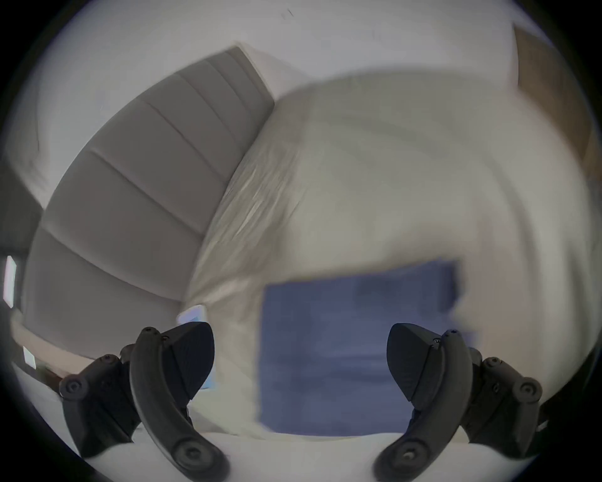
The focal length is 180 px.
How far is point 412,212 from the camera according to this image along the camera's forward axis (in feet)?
0.765

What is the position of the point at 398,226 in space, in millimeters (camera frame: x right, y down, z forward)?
(141, -22, 234)

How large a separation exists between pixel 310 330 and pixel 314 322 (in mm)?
12

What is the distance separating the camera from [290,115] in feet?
1.923

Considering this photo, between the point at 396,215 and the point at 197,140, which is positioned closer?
the point at 396,215

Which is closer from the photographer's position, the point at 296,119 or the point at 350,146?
the point at 350,146

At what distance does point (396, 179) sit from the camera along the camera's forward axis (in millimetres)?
268

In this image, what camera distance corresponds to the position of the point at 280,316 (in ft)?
0.771

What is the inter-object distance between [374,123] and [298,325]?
1.553ft

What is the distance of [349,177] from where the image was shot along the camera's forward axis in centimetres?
31.0

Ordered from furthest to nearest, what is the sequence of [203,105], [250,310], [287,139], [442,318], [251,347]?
[287,139]
[203,105]
[250,310]
[251,347]
[442,318]

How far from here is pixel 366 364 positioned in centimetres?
16.6

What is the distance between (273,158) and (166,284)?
402 mm

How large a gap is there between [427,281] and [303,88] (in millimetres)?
982

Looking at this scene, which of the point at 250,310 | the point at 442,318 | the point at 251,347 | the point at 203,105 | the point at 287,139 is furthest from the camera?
the point at 287,139

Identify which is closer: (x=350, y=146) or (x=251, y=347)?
(x=251, y=347)

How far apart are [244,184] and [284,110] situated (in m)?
0.486

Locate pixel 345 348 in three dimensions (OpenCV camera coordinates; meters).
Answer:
(0.053, 0.128, 0.184)

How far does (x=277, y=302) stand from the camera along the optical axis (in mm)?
248

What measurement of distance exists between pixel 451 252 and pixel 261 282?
291 millimetres

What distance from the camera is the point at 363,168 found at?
30.7 centimetres

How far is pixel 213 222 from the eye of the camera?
40.7 cm

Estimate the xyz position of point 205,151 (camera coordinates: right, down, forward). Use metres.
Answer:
(-0.241, -0.226, 0.368)
